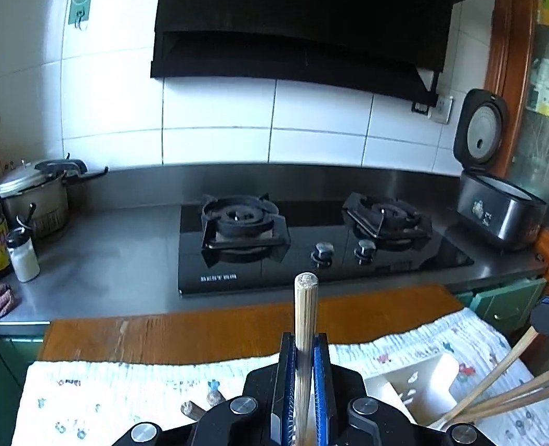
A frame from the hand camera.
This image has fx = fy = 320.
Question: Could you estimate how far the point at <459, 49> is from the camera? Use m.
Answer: 0.953

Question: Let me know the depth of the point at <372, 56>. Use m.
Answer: 0.870

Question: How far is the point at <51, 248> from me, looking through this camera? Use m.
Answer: 0.679

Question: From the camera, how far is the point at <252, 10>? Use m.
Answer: 0.712

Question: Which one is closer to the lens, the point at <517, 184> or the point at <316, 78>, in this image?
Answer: point at <316, 78>

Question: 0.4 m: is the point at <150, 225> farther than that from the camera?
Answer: yes

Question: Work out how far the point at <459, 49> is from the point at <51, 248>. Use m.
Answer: 1.484

